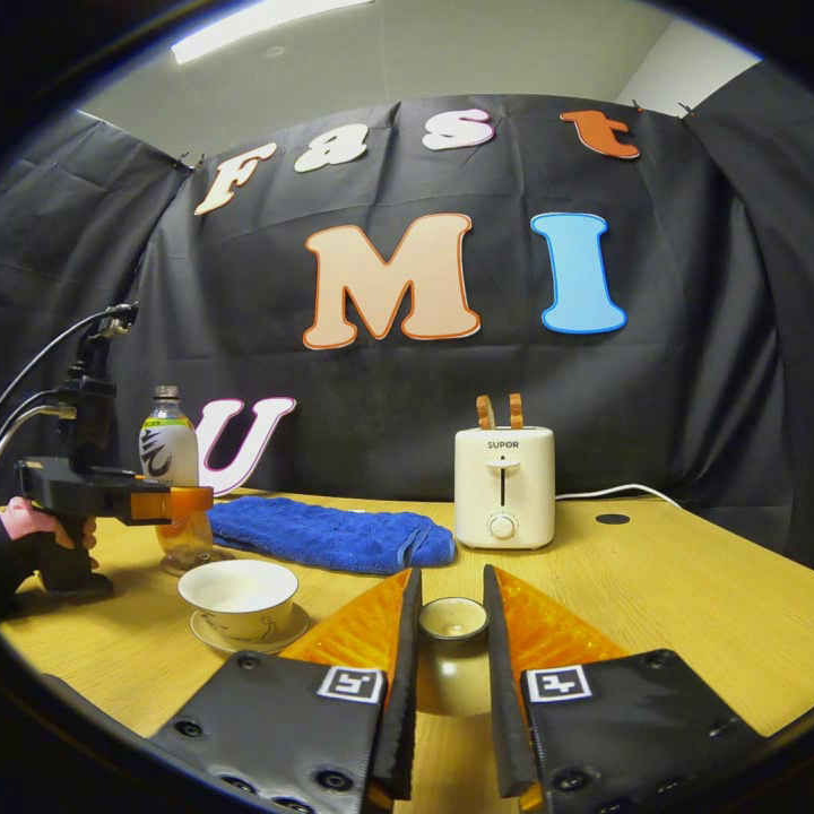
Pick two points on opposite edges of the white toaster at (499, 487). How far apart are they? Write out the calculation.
Real size ≈ 12.5 cm
Opposite edges: (455, 487), (554, 487)
Size in pixels = 554 − 455 = 99 px
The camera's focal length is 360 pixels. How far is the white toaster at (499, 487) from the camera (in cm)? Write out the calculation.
Depth = focal length × real size ÷ size in pixels = 360 × 12.5 ÷ 99 = 45.5 cm
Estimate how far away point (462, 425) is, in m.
0.725
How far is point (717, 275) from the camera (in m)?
0.566
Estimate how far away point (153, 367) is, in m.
0.819
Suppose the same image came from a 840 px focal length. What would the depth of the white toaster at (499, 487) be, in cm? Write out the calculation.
Depth = focal length × real size ÷ size in pixels = 840 × 12.5 ÷ 99 = 106.1 cm
